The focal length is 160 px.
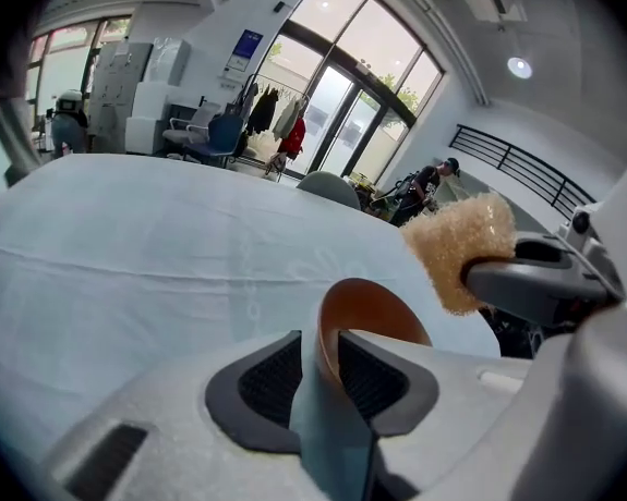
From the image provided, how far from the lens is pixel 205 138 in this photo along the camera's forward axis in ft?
5.055

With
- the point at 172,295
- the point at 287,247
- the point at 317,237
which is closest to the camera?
the point at 172,295

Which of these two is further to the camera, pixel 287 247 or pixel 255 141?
pixel 255 141

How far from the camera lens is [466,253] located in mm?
78

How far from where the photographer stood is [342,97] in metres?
2.545

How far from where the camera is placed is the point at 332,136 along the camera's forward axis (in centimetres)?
304.3

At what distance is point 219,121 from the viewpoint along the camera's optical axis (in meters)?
1.404

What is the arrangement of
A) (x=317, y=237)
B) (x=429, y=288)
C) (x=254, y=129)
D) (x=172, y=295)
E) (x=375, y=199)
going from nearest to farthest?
(x=172, y=295) → (x=317, y=237) → (x=429, y=288) → (x=254, y=129) → (x=375, y=199)

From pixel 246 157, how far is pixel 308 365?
137.84 inches

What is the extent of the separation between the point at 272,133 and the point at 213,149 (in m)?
1.657

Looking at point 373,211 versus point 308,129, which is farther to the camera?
point 373,211

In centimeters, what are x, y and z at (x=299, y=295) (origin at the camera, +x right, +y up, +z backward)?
(-1.6, -4.9, -17.6)

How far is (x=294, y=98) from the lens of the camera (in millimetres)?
2105

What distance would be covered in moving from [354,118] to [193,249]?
407.0 centimetres

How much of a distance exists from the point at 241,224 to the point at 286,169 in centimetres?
349.5

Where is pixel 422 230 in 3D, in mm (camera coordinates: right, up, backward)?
(71, 13, -95)

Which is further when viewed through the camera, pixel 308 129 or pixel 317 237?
pixel 308 129

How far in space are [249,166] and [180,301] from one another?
338.6 centimetres

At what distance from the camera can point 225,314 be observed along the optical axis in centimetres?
12.5

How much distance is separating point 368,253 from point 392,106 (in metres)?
4.439

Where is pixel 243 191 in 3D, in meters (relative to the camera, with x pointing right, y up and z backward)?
(-0.136, 0.115, -0.298)

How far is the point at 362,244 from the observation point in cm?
35.6

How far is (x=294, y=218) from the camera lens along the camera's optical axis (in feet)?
0.999
